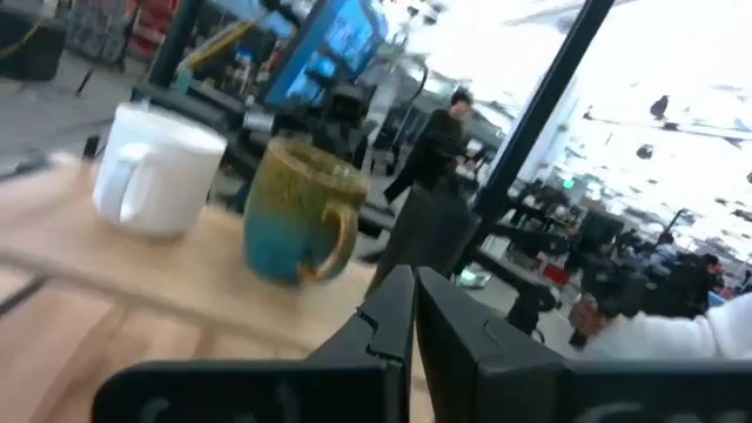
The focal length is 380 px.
> Trading the positions of the handle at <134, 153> and the glazed mug at <309, 188>, which of them, the glazed mug at <309, 188> or the handle, moves to the right?
the handle
> If I drag the glazed mug at <309, 188> straight toward the white mug at <162, 153>, which way does it move in the image, right or left?
left
> Moving the handle the least distance sideways to touch a side border, which border, left or right, would it touch?
left
